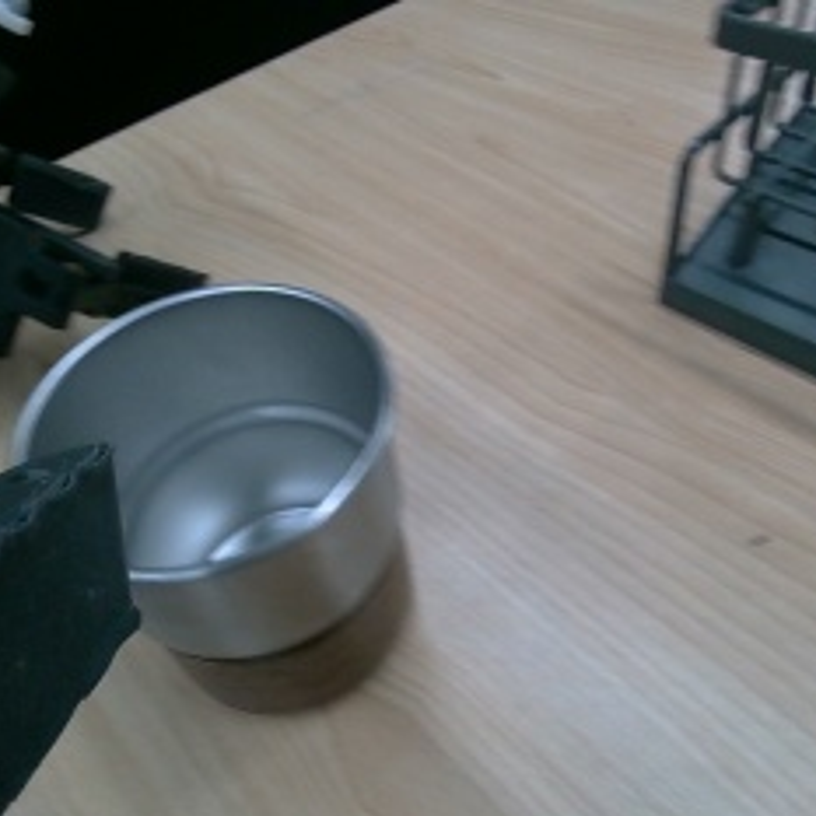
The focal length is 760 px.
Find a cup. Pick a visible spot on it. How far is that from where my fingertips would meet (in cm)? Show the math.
Where the fingertips would meet: at (493, 464), depth ≈ 11.2 cm
Cup: at (218, 474), depth ≈ 20.8 cm
Ahead = object depth - fingertip depth = 20.8 - 11.2 = 9.6 cm
Right of the fingertips ≈ -6.7 cm
Down from the fingertips ≈ 0.9 cm
Total distance = sqrt(ahead^2 + right^2 + down^2) = sqrt(9.6^2 + (-6.7)^2 + 0.9^2) = 11.7 cm
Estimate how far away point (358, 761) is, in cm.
18.7
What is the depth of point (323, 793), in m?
0.18
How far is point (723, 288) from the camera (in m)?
0.27
